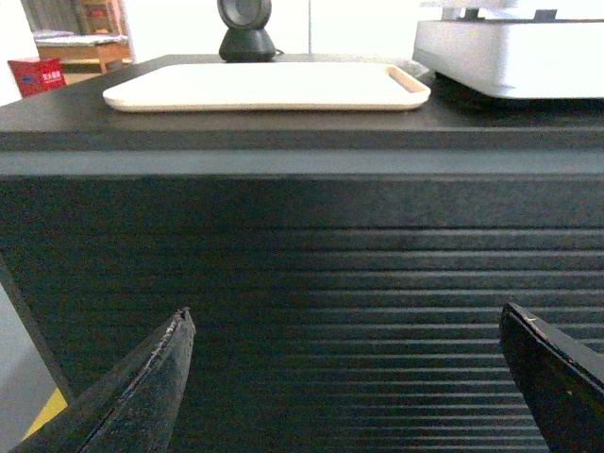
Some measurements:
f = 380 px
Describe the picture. Two dark gripper fingers point toward a dark ribbed front panel, with a flat cream-coloured item, a black object, a pale box-like object and a red item on the surface above.
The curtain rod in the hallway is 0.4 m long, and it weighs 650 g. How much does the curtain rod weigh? 650 g
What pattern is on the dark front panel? Horizontal ridges or lines
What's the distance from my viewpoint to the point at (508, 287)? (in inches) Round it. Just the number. 14
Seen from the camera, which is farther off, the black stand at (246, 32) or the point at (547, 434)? black stand at (246, 32)
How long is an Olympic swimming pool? 50 metres
